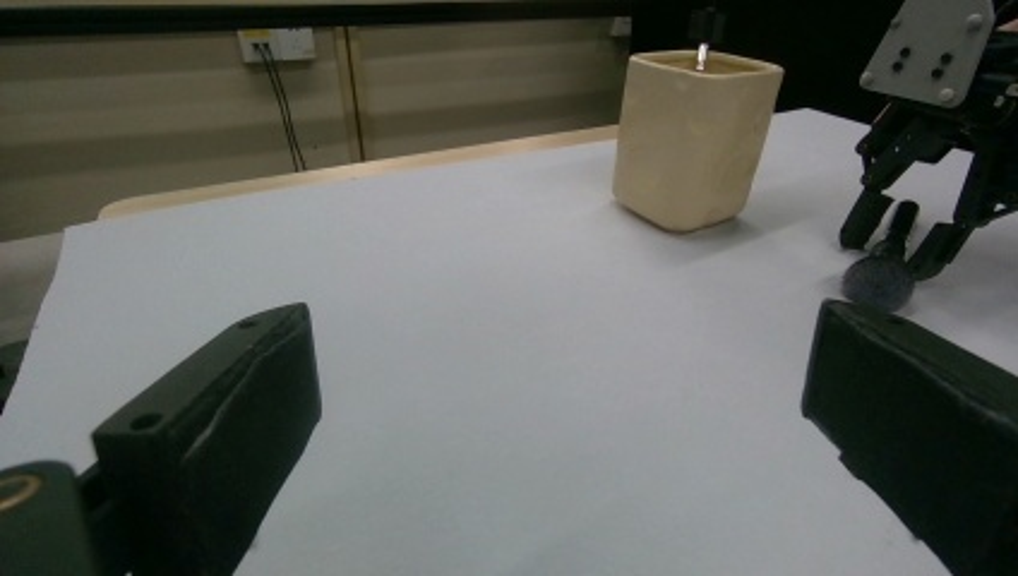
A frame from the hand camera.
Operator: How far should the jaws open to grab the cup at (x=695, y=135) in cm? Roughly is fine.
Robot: About 10 centimeters, judging by the image.
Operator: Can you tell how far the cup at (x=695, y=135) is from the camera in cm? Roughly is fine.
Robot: That's 32 centimeters.
